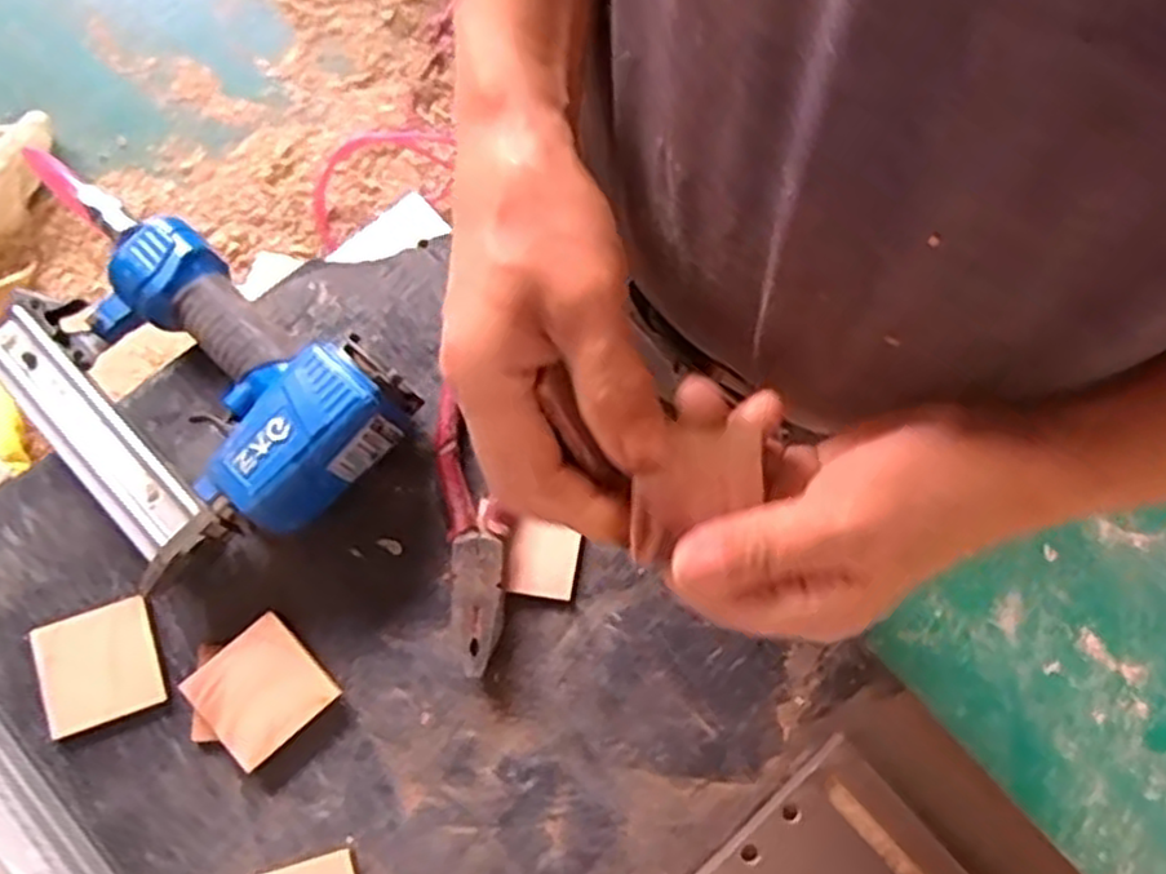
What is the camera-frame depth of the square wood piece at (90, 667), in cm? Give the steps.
Edges: (38, 688), (157, 647)
Actual span across the view ≈ 6.8 cm
Span in pixels = √((157 - 38)² + (688 - 647)²) = 126 px
Focal length ≈ 870 px
Depth = focal length × actual span / span in pixels = 870 × 6.8 / 126 = 47.0 cm
